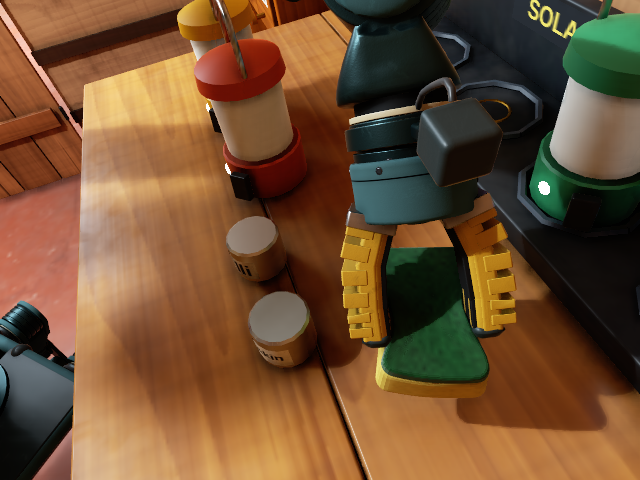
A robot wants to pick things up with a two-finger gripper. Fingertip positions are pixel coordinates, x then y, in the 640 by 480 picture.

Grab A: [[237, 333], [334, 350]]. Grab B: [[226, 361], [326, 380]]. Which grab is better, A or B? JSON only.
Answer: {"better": "A", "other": "slips"}

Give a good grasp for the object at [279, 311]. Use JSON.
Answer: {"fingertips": [[246, 354], [326, 318]]}

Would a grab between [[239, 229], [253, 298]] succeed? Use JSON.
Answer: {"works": true}

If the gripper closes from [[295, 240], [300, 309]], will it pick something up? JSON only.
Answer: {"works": false, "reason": "slips"}

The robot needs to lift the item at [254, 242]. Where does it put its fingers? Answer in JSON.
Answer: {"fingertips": [[225, 270], [294, 243]]}

